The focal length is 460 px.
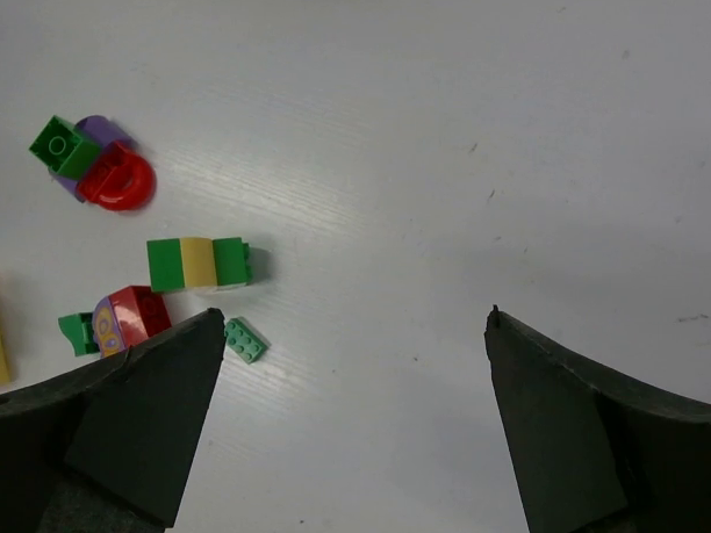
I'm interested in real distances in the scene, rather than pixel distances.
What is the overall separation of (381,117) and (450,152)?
5.6 cm

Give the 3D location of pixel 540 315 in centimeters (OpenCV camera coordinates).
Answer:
(12.4, 3.3, 30.1)

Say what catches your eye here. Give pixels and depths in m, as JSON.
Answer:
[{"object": "green-yellow bar", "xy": [198, 264], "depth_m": 0.290}, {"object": "small green plate", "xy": [245, 339], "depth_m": 0.326}]

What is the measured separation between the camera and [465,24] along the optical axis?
12.66 inches

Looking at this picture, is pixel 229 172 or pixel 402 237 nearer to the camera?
pixel 402 237

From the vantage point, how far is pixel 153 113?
0.36 metres

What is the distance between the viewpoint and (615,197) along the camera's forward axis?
0.30m

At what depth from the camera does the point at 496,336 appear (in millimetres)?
135

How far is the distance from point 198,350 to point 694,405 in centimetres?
11.5

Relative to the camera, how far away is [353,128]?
331 millimetres

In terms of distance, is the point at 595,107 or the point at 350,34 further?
the point at 350,34

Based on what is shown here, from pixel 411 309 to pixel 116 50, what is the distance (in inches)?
12.34

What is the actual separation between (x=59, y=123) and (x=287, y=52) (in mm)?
170

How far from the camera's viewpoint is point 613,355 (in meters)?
0.29

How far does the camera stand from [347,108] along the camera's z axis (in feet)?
1.09

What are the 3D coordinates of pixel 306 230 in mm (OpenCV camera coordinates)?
(-36, -26, 332)

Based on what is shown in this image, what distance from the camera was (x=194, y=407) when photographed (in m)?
0.13
